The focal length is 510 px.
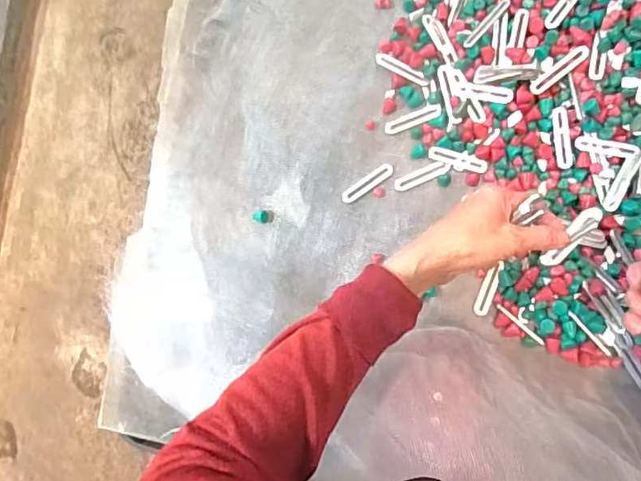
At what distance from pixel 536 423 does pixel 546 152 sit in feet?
0.83

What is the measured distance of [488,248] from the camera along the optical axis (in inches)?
14.61

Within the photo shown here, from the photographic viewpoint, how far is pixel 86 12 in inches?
32.05

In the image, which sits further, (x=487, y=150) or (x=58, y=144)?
(x=58, y=144)

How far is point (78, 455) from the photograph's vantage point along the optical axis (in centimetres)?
77.0

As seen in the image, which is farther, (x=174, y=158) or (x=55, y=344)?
(x=55, y=344)

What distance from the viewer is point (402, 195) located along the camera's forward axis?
1.679ft

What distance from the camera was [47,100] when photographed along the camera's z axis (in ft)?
2.66

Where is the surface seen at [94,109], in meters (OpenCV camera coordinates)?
(-0.328, -0.191, 0.788)

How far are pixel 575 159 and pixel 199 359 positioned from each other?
390 mm

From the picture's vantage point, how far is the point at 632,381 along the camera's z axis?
458 millimetres

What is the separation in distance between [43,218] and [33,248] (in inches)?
1.88

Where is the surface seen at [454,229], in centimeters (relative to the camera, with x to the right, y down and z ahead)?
(10.1, -0.8, 37.6)

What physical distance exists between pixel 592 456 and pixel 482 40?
1.236 feet

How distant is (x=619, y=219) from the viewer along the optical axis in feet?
1.53

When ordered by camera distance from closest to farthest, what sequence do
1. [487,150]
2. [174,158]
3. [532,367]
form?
[532,367], [487,150], [174,158]

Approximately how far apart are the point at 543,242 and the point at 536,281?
0.338ft

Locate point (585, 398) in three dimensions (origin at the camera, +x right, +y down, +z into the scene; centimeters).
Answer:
(21.8, 13.0, 40.3)

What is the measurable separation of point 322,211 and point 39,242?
0.49 m

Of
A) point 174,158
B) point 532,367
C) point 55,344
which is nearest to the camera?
point 532,367

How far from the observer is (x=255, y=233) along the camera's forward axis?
0.55 m

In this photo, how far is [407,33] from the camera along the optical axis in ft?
1.71

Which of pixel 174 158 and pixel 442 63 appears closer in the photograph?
pixel 442 63
